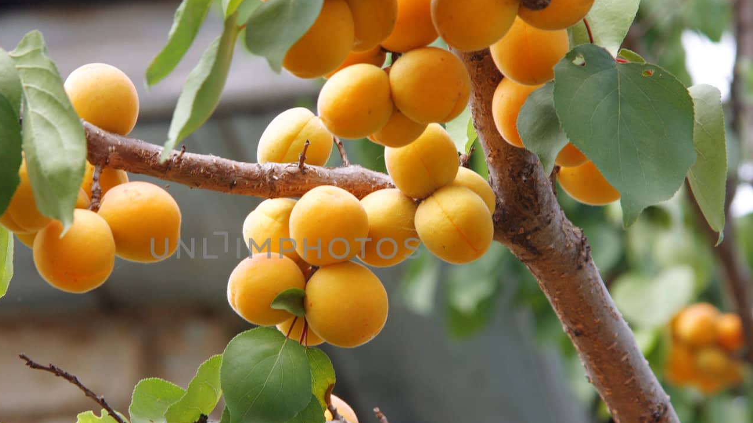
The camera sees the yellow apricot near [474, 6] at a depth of 68.2 centimetres.
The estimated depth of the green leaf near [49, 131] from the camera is 66.8 centimetres.
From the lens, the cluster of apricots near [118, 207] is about 74.4 centimetres away.
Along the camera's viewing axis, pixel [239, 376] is 73.3 centimetres out.
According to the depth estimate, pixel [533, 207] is 82.2 centimetres from the camera.
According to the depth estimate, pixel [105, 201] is 75.2 centimetres from the camera.
